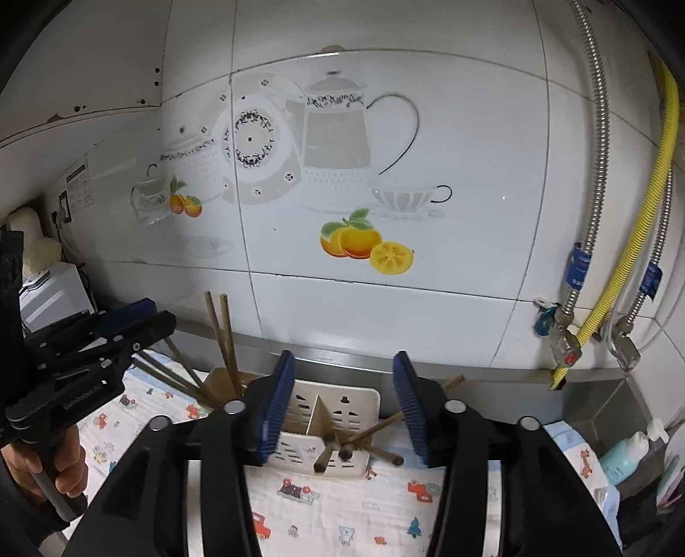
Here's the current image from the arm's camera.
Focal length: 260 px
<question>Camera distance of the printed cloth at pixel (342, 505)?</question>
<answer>10.0 inches.</answer>
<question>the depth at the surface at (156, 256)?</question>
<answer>14.0 inches.</answer>
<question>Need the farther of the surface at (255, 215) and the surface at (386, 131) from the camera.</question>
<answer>The surface at (255, 215).</answer>
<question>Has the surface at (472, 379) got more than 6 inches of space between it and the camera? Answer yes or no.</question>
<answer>Yes.</answer>
